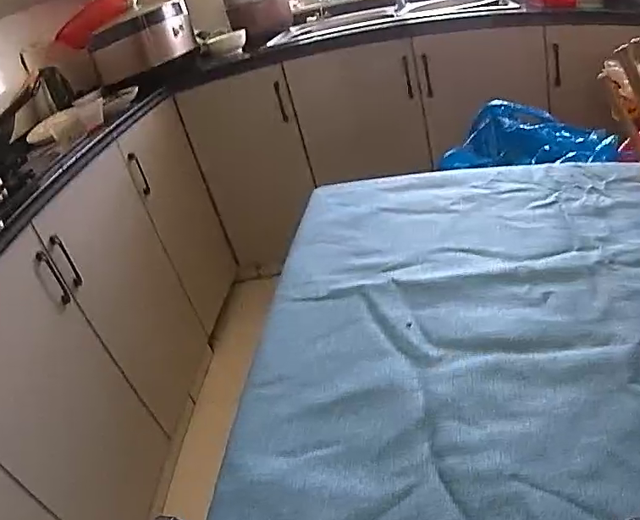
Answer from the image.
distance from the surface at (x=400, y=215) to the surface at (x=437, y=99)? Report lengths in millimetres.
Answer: 994 mm
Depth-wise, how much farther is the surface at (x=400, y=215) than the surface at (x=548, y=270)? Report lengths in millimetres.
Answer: 132 mm
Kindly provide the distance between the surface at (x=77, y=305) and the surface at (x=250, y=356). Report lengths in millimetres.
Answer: 648 mm
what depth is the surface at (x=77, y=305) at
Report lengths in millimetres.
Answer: 1016 mm
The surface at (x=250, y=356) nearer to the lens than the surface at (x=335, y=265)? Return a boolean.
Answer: false
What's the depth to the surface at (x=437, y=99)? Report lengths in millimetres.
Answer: 1424 mm
